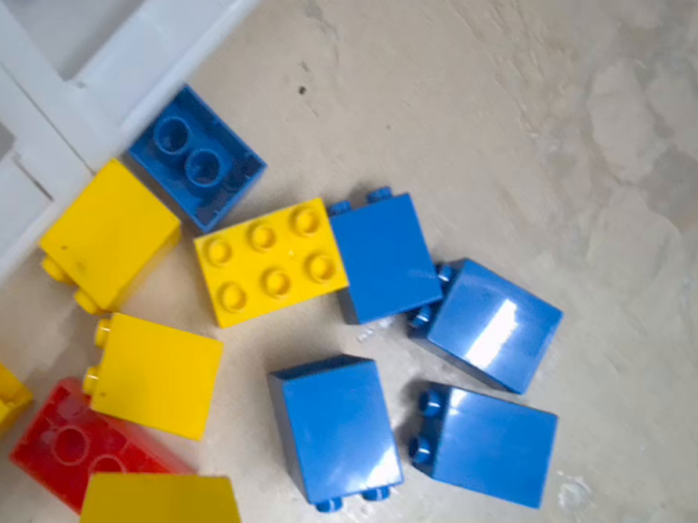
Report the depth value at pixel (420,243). 20.7 cm
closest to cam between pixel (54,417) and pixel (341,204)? pixel (54,417)
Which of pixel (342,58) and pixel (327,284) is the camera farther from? pixel (342,58)
